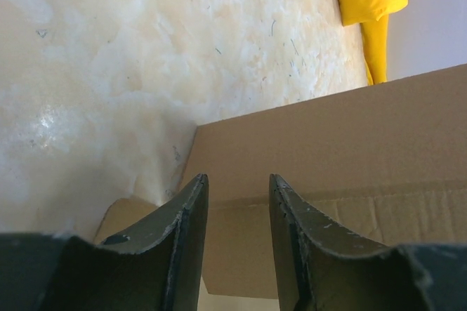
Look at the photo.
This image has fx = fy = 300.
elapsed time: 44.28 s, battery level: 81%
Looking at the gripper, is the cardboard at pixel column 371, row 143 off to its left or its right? Right.
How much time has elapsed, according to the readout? The elapsed time is 44.28 s.
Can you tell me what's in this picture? Two dark gripper fingers are in front of a piece of brown cardboard on a pale, mottled surface, with something bright yellow at the top right.
